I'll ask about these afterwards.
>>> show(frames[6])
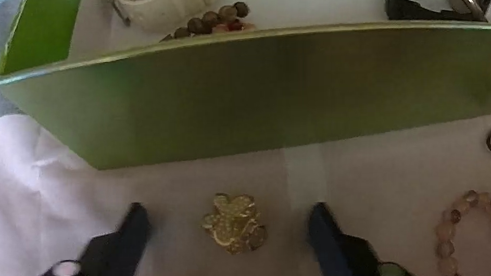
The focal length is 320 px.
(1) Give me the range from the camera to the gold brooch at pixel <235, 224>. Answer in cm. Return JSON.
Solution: {"result_cm": 11.7}
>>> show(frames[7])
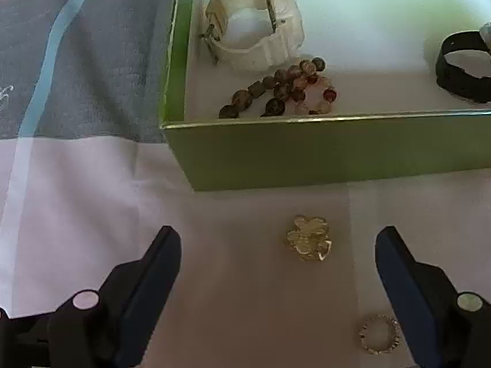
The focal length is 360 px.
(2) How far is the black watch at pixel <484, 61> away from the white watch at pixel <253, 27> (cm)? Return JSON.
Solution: {"result_cm": 17.9}
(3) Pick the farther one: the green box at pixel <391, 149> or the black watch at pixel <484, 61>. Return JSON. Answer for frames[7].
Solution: {"result": "black watch"}
